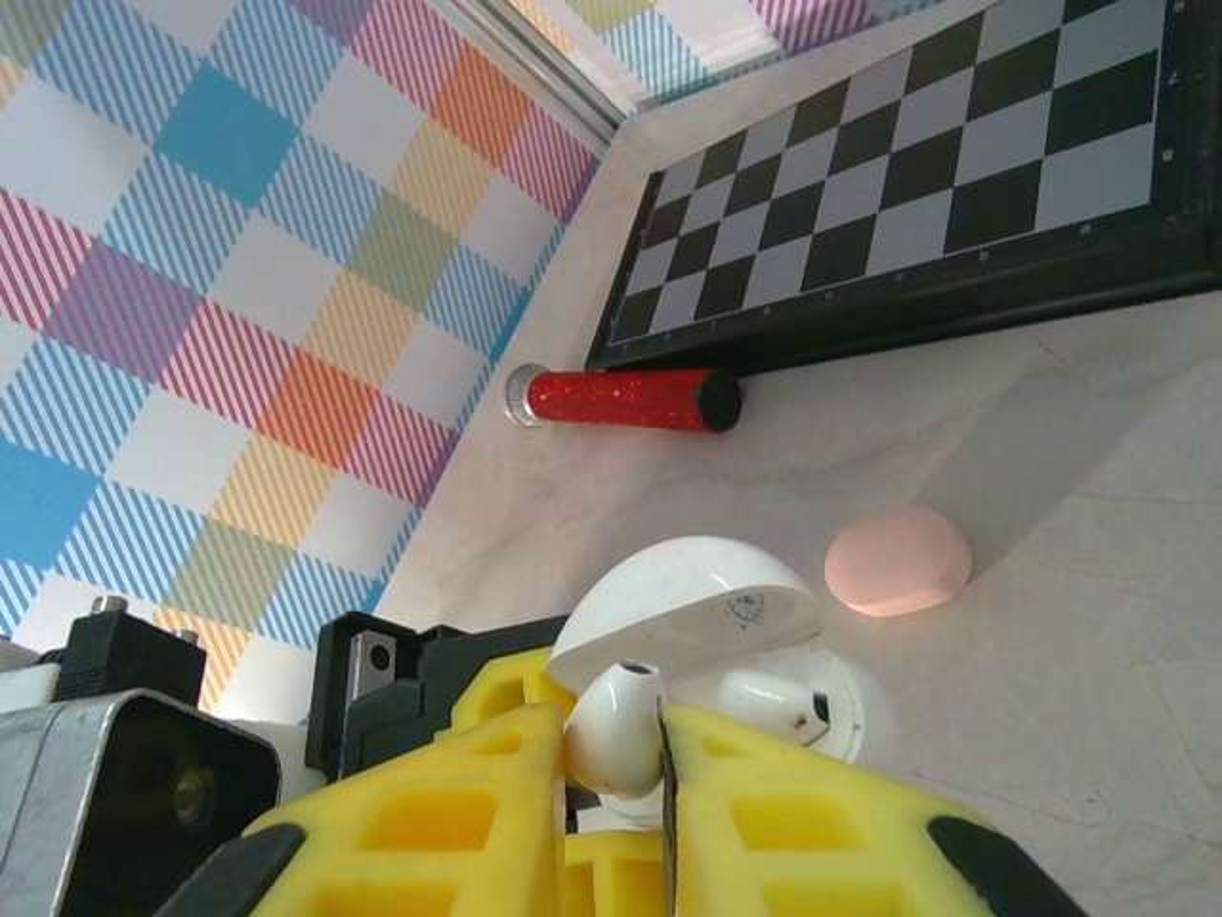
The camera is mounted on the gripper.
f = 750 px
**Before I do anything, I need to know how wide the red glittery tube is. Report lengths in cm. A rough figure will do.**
Approximately 4 centimeters.

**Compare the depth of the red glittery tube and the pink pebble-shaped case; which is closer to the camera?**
The pink pebble-shaped case.

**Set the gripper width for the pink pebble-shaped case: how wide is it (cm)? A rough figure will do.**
Approximately 4 centimeters.

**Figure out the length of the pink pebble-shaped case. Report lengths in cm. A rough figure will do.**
Approximately 6 centimeters.

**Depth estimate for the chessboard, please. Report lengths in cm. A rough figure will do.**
Approximately 34 centimeters.

